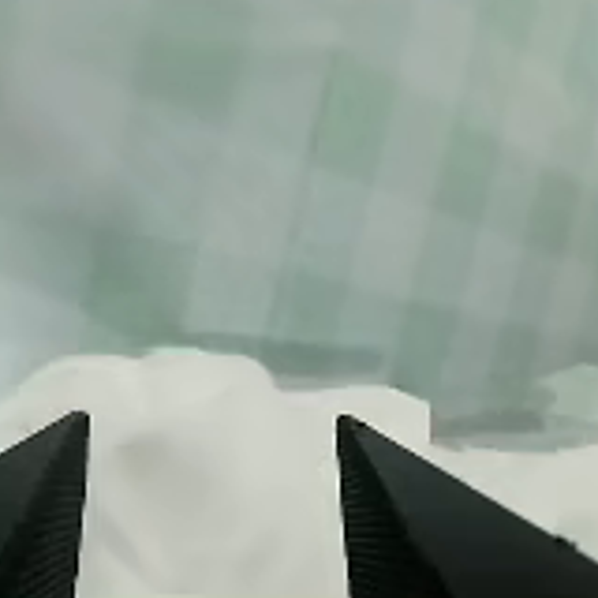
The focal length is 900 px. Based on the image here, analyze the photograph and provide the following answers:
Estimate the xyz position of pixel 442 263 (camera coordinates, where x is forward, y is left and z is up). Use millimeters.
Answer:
(389, -61, 15)

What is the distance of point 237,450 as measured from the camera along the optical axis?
31.6 centimetres

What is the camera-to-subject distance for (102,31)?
0.251 meters

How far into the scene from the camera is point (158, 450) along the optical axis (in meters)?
0.291

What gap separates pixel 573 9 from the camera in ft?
1.384

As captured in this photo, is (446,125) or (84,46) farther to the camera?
(446,125)

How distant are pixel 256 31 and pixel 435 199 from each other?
120mm

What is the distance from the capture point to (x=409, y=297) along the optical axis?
1.239 feet

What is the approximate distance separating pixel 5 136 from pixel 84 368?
73 millimetres

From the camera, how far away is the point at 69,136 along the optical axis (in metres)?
0.250

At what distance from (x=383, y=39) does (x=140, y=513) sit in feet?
0.626

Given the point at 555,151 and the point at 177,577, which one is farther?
the point at 555,151

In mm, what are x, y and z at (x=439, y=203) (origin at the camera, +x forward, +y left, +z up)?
(379, -58, 40)

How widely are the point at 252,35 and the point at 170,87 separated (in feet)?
0.121

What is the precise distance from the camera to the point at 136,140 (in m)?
0.266

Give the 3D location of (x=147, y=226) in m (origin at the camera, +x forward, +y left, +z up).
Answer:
(0.276, 0.047, 0.023)

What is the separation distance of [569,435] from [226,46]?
31.7cm

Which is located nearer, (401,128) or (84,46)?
(84,46)

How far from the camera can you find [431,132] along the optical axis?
0.366 metres

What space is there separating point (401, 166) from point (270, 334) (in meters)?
0.088

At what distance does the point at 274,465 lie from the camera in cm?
33.2
